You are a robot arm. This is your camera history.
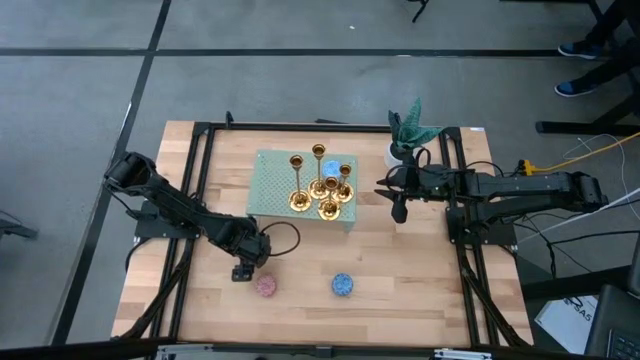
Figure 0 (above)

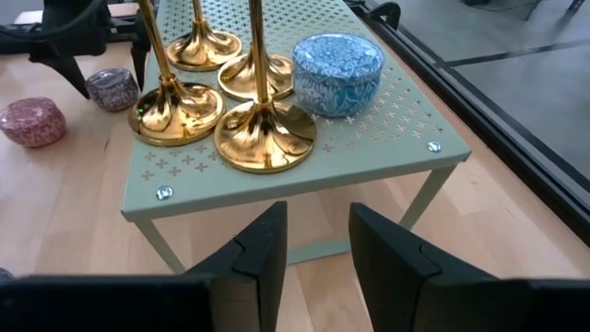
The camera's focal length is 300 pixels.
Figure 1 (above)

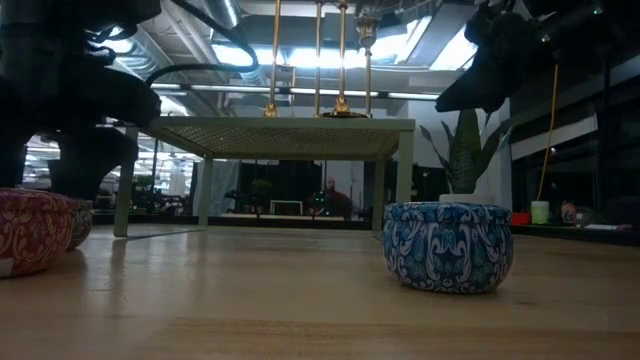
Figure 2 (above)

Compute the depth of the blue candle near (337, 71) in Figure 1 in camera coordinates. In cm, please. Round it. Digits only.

19

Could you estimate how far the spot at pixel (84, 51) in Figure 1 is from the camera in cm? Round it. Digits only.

34

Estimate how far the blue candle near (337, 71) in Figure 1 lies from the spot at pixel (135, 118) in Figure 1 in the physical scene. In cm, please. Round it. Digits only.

14

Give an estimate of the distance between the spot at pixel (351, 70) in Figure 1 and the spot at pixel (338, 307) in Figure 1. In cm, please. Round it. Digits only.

19

